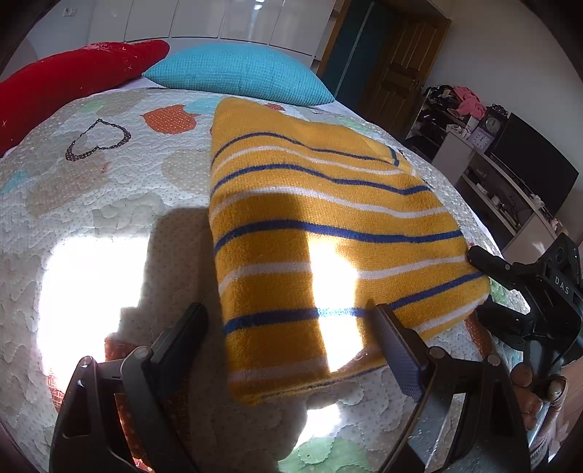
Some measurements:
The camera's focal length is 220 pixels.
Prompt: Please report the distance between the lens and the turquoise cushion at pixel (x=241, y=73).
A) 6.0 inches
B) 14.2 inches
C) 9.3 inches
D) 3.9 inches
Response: B)

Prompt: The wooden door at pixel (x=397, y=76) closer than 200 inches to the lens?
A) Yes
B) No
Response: A)

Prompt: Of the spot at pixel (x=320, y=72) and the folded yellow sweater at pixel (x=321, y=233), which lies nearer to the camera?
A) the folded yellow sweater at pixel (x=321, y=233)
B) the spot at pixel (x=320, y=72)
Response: A)

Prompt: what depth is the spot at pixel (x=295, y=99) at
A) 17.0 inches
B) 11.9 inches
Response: A)

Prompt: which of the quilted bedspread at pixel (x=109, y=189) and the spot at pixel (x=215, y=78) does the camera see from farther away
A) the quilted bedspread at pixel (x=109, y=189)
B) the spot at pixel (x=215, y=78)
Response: B)

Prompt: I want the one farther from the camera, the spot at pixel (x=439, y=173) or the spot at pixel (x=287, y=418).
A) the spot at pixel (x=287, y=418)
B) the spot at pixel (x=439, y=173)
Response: B)

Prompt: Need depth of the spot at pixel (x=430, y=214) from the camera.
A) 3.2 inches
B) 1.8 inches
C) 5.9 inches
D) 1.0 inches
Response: C)

